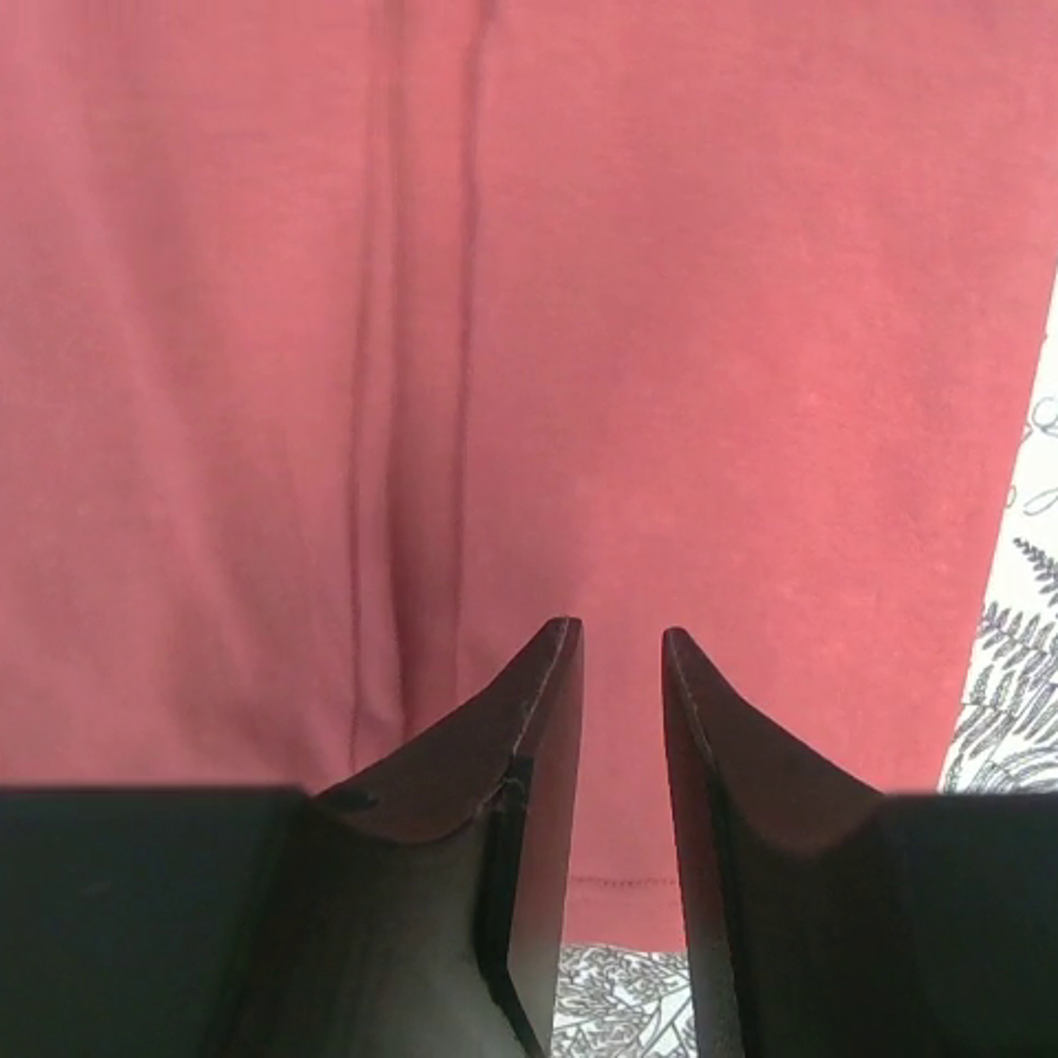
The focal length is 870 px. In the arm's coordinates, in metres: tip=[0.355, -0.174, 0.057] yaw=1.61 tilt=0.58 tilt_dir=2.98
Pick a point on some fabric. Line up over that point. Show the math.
Fabric: pixel (384, 331)
Where the gripper would land: (594, 561)
Error right in the picture ≈ -0.040 m
Error up in the picture ≈ 0.050 m
Picture right, in the arm's axes = (cos(yaw), sin(yaw)) = (cos(1.61), sin(1.61)) = (-0.039, 0.999)
Picture up, in the arm's axes = (-sin(yaw), cos(yaw)) = (-0.999, -0.039)
Move = error right × picture right + error up × picture up = -0.040 × (-0.039, 0.999) + 0.050 × (-0.999, -0.039) = (-0.048, -0.042) m
Target = tip + move = (0.355, -0.174) + (-0.048, -0.042) = (0.307, -0.216) m
Distance to move = √((-0.048)² + (-0.042)²) = 0.064 m
Lined up before the move (within 0.02 m)? 0.064 ≥ 0.02, so no
